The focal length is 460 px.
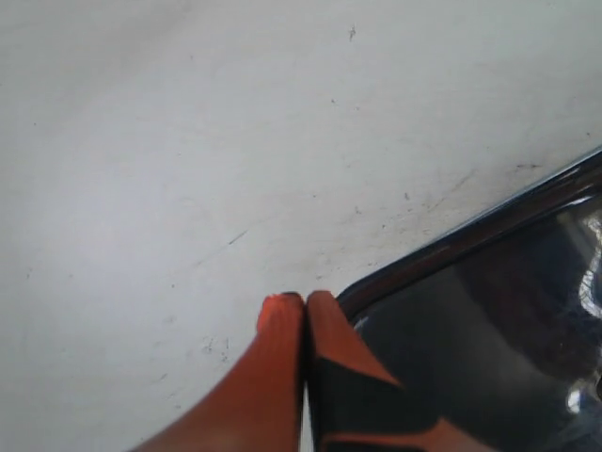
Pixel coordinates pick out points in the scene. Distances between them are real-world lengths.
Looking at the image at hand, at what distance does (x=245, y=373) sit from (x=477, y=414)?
211mm

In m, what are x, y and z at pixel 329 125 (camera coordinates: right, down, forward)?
(0.017, -0.045, 0.259)

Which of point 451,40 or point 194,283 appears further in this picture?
point 194,283

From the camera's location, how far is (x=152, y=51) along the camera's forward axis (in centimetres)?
27.0

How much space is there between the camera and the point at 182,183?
0.890 feet

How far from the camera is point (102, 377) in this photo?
0.28 m

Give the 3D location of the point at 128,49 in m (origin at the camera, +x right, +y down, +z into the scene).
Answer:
(-0.100, -0.091, 0.272)

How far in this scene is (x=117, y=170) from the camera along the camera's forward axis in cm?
27.6

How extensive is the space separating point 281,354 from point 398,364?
0.18 m

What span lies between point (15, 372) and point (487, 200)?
0.30 meters

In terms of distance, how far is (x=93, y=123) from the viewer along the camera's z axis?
0.28 m

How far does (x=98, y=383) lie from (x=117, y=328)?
0.04m

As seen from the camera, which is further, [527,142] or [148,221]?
[148,221]

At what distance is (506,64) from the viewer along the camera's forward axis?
24.7 centimetres

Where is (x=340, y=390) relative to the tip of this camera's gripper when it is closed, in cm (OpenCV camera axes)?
(0.5, -0.3, -4.6)

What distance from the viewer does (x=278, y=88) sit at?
262mm

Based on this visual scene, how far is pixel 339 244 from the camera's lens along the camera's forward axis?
0.859 feet

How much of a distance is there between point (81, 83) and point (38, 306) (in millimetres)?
137

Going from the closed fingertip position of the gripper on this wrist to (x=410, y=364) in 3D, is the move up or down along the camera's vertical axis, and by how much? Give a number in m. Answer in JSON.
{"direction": "down", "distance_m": 0.054}

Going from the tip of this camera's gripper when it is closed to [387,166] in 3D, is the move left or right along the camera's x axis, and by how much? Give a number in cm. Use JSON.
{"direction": "right", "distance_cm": 4.7}

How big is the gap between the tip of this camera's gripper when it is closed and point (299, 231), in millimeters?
146

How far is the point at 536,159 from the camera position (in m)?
0.25

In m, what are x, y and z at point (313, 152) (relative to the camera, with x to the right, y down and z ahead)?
(0.008, -0.030, 0.261)

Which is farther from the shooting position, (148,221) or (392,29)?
(148,221)

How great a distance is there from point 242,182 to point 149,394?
5.47 inches
